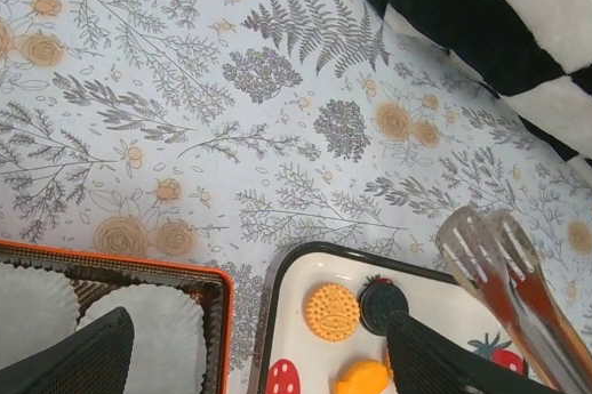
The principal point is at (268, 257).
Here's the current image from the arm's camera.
I need the 3D location of the golden cookie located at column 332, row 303 in the camera's coordinate frame (x right, y down, z forward). What is it in cm?
(5.2, 3.7, 40.5)
